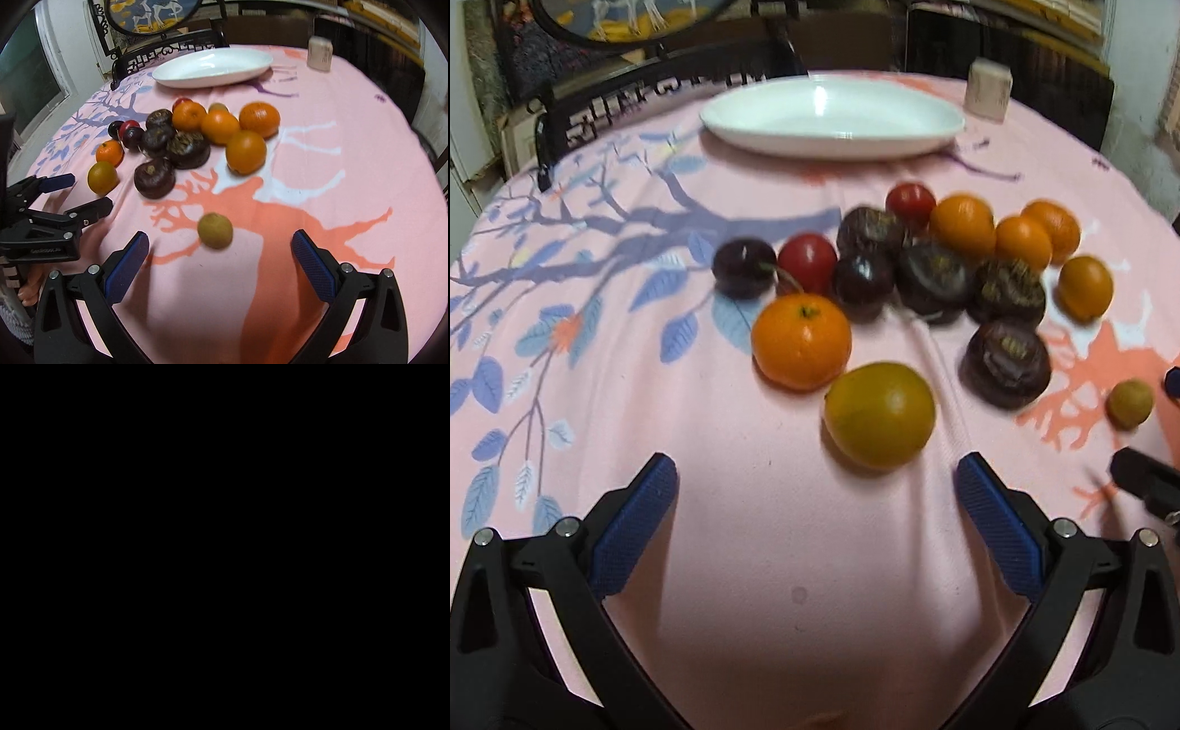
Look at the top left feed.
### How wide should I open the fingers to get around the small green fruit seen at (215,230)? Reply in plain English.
In reality, the small green fruit seen at (215,230) is 2.5 cm wide.

